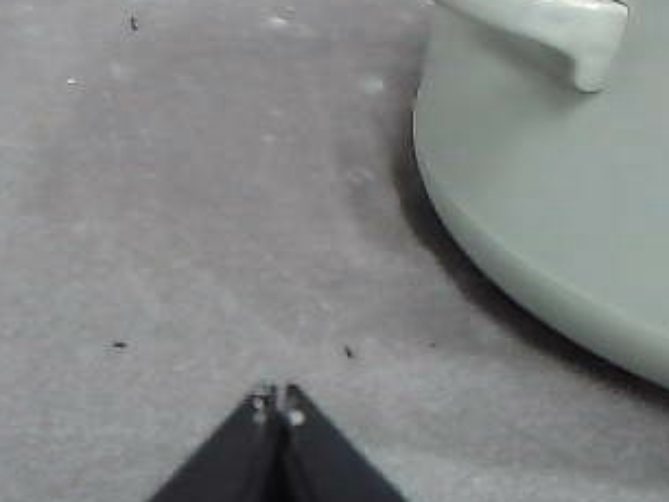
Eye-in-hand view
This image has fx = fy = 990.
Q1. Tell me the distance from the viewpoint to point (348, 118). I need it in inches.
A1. Roughly 17.4 in.

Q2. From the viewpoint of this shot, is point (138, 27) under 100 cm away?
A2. Yes.

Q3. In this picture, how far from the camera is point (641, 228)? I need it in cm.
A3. Roughly 27.4 cm.

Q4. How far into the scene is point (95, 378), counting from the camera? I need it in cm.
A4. Roughly 29.3 cm.

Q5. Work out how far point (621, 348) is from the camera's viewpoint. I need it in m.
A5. Roughly 0.297 m.

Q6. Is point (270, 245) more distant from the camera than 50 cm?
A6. No.

